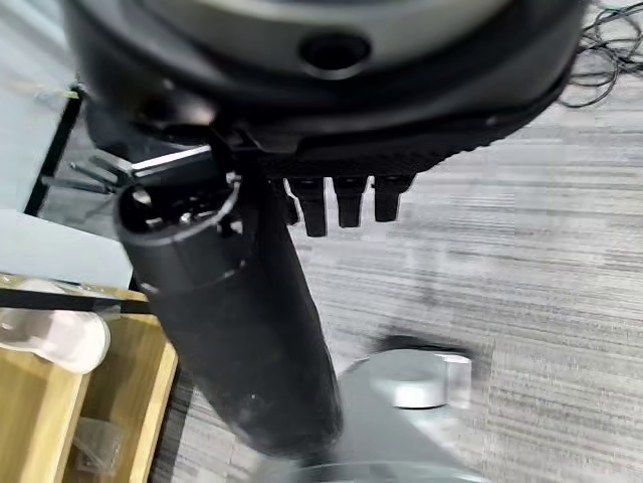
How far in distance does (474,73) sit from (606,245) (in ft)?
2.410

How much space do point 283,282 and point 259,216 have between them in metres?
0.017

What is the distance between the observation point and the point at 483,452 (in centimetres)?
54.4

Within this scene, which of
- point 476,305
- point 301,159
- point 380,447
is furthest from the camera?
point 476,305

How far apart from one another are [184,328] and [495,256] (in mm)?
680

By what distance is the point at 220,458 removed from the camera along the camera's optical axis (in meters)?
0.737

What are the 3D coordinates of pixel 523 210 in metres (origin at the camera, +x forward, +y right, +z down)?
(0.629, 0.419, -0.080)

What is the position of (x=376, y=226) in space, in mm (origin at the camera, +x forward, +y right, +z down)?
(716, 131, -54)

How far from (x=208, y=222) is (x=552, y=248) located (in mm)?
720

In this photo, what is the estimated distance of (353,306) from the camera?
695mm

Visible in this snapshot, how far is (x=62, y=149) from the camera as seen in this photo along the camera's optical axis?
1251 millimetres

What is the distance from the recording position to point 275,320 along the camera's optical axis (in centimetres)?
7.1

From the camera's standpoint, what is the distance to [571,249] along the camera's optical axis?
58.7cm

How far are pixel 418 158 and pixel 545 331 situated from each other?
66.3 cm

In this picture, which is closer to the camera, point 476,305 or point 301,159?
point 301,159

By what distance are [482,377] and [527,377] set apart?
75 mm

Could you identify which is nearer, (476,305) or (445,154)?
(445,154)

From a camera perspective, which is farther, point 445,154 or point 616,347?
point 616,347

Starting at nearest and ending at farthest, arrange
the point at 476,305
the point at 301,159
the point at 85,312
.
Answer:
the point at 301,159
the point at 85,312
the point at 476,305

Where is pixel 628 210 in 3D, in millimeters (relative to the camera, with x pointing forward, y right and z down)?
(569, 580, -73)

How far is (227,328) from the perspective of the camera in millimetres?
68

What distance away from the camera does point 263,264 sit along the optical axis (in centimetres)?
6.6

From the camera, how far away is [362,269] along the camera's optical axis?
2.317 ft
